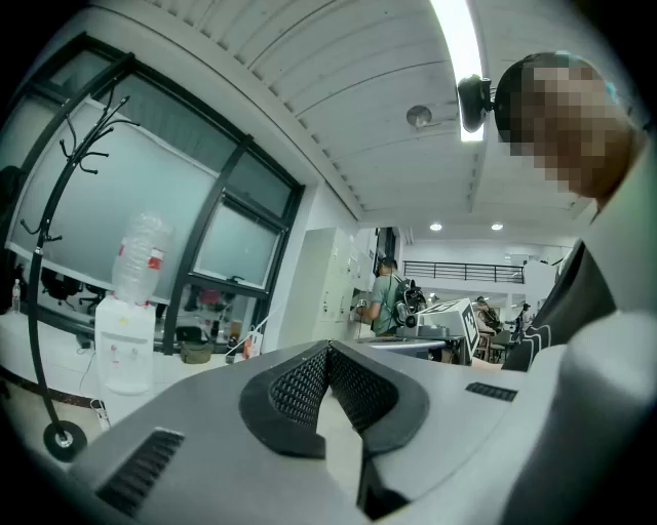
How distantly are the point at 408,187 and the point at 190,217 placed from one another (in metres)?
2.869

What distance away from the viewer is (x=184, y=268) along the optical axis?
100.5 centimetres

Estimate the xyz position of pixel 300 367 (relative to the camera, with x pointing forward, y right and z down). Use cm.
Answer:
(6.9, -1.4, 5.3)

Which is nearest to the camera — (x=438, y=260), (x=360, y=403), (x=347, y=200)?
(x=360, y=403)

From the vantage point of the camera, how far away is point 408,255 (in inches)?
223.87

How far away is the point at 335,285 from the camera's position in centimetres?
163.4

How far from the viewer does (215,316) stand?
138.8 centimetres

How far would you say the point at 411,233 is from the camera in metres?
5.530

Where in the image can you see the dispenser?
(124, 344)

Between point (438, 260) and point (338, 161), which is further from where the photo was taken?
point (438, 260)

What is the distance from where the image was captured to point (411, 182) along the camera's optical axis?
2.071 metres

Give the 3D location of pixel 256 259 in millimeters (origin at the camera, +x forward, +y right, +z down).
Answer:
(1665, -812, -46)

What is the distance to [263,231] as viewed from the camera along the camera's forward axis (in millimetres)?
1737

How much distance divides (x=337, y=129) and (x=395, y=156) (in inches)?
32.64

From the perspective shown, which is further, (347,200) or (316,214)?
(347,200)

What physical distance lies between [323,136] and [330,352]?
2.360 meters

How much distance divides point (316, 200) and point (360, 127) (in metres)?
1.094

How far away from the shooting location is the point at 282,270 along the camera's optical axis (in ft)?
5.701
